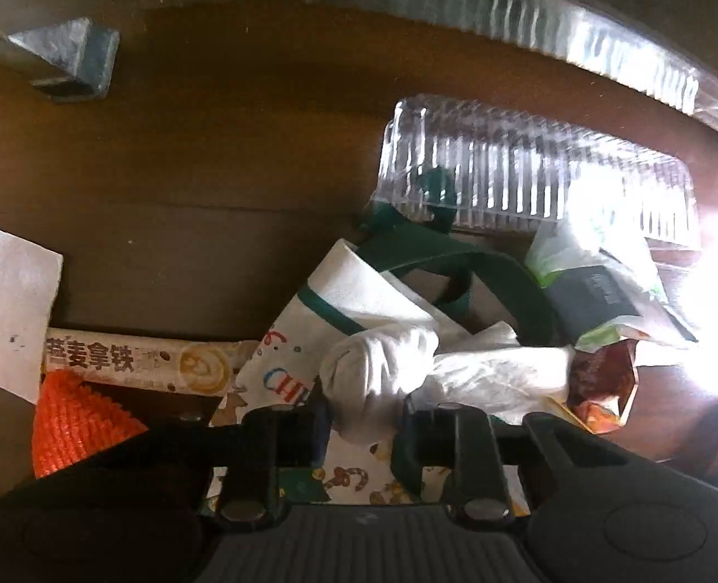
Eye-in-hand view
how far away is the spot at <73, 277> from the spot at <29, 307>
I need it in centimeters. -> ~3.3 centimeters
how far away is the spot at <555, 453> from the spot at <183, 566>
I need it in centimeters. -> ~7.1 centimeters
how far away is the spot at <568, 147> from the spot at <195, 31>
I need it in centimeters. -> ~17.1 centimeters
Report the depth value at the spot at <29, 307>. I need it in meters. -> ~0.160 meters
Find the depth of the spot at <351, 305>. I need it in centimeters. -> ~16.0 centimeters
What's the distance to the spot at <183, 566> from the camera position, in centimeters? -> ~4.6 centimeters
